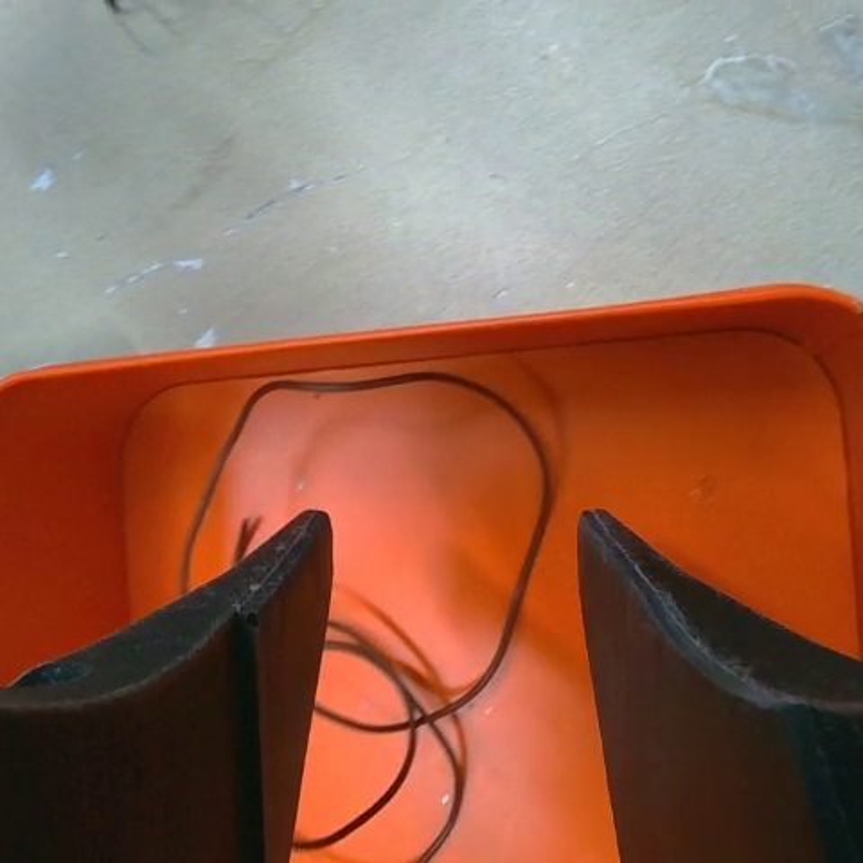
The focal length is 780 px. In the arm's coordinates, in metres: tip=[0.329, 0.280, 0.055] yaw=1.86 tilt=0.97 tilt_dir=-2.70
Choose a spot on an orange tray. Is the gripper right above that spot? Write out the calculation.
Orange tray: pixel (723, 405)
Spot straight below the gripper: (492, 515)
Error right in the picture ~ 0.055 m
Error up in the picture ~ 0.026 m
Picture right, in the arm's axes = (cos(yaw), sin(yaw)) = (cos(1.86), sin(1.86)) = (-0.285, 0.958)
Picture up, in the arm's axes = (-sin(yaw), cos(yaw)) = (-0.958, -0.285)
Move = error right * picture right + error up * picture up = 0.055 * (-0.285, 0.958) + 0.026 * (-0.958, -0.285) = (-0.041, 0.045) m
Target = tip + move = (0.329, 0.280) + (-0.041, 0.045) = (0.288, 0.325) m
Distance to move = sqrt((-0.041)**2 + 0.045**2) = 0.061 m
Lined up (within 0.02 m)? 0.061 >= 0.02, so no
